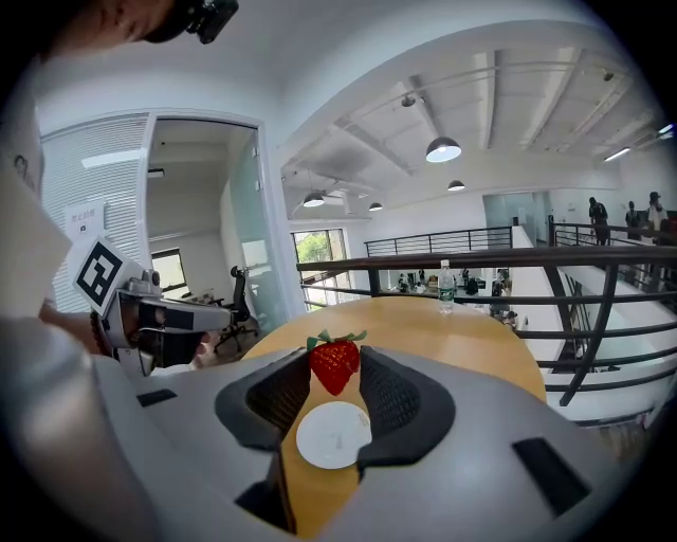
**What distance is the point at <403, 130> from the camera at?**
10 feet

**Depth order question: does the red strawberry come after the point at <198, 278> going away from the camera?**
no

